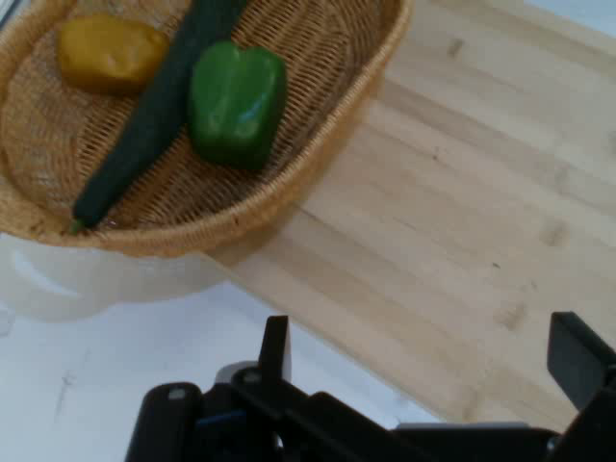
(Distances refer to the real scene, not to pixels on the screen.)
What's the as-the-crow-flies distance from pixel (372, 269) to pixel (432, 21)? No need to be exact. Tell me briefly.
Close to 24 centimetres.
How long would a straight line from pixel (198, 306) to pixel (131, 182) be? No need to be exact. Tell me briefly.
That's roughly 11 centimetres.
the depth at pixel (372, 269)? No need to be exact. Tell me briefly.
About 42 centimetres from the camera.
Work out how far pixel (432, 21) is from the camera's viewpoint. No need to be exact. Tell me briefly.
Somewhere near 51 centimetres.
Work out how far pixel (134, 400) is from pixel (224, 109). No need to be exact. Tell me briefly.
Just about 21 centimetres.
